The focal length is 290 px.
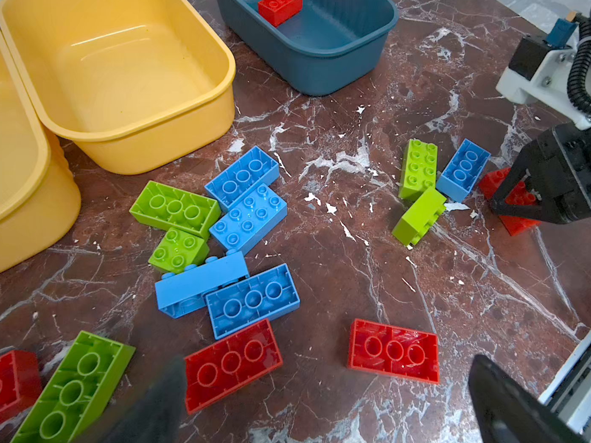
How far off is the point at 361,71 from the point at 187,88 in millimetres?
213

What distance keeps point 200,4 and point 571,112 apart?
0.49 metres

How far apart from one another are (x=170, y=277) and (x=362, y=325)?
5.78 inches

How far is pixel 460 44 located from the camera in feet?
1.37

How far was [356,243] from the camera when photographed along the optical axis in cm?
26.8

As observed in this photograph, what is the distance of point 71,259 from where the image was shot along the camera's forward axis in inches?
10.35

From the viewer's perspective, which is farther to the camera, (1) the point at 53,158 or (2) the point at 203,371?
(1) the point at 53,158

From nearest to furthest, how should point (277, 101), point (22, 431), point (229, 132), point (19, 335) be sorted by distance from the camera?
point (22, 431) → point (19, 335) → point (229, 132) → point (277, 101)

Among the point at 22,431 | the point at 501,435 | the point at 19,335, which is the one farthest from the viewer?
the point at 19,335

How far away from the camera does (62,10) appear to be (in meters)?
0.35

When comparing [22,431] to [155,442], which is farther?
[22,431]

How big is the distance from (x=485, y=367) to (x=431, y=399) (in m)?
0.17

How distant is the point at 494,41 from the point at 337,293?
1.552 ft

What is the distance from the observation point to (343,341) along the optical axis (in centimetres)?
23.3

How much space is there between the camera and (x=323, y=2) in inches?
16.64

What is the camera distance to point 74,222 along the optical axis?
0.882 feet

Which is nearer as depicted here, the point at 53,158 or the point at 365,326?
the point at 365,326

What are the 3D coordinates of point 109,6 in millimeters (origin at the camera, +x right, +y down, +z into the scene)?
(-224, -247, 369)

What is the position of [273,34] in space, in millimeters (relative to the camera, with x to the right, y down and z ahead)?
(-21, -188, 305)

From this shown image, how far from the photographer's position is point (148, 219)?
25.7 cm

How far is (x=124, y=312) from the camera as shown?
24.4cm

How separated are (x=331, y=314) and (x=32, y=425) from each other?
198 millimetres

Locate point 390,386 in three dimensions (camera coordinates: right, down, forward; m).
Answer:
(0.075, 0.119, 0.218)
